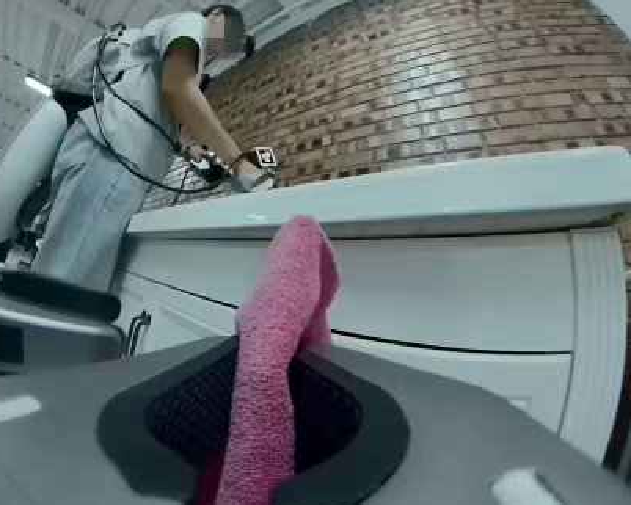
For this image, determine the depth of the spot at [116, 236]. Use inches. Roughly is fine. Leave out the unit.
18

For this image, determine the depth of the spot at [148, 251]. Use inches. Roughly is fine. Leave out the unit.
18

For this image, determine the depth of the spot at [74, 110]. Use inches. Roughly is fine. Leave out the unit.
13

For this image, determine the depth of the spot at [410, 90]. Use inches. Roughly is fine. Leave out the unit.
31

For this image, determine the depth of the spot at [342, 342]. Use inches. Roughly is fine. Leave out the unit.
9

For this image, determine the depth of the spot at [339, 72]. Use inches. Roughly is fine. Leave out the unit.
38

